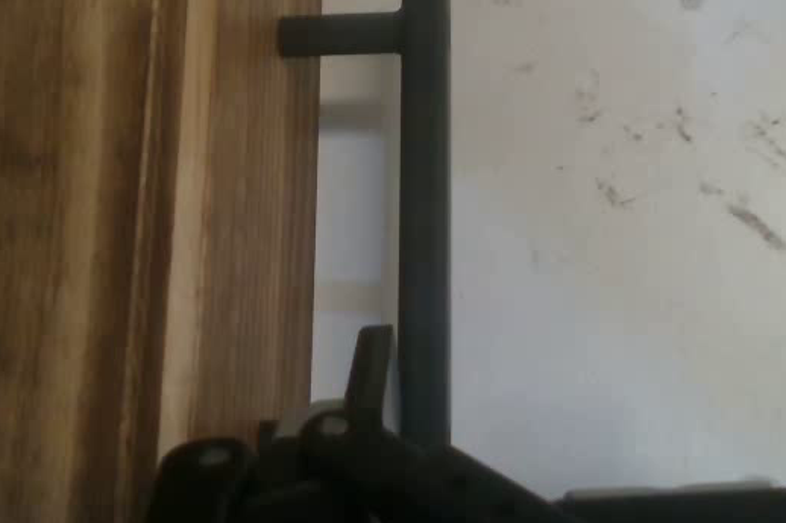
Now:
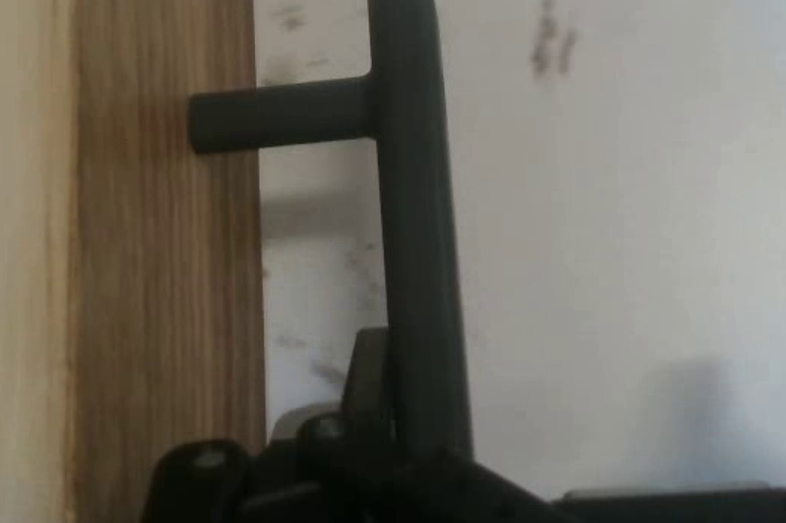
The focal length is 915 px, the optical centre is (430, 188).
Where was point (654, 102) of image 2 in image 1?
out of view
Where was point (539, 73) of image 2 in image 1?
out of view
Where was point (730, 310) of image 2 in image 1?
out of view
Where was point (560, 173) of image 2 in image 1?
out of view
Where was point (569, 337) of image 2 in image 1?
out of view
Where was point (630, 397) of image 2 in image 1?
out of view
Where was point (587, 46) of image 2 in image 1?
out of view
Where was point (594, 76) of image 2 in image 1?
out of view
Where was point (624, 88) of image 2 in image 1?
out of view
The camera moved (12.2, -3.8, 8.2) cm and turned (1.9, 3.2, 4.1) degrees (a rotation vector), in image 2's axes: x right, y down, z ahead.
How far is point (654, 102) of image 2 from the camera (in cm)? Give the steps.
In image 1: out of view, so can't triangulate
Depth by eye ~ 26.0 cm
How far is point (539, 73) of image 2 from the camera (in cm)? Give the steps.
In image 1: out of view, so can't triangulate
Depth by eye ~ 26.6 cm
